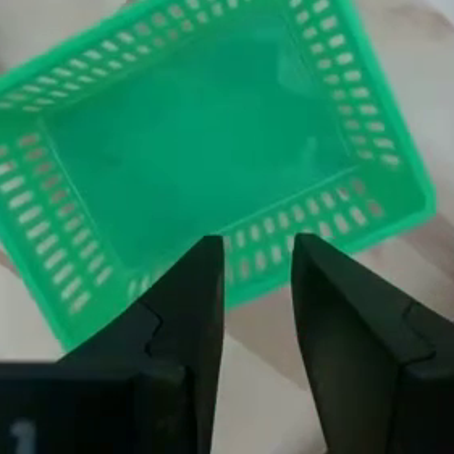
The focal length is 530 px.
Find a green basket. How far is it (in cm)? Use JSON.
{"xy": [201, 121], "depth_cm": 24.6}
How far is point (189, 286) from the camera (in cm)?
8.0
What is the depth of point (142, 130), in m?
0.248
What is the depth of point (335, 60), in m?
0.208
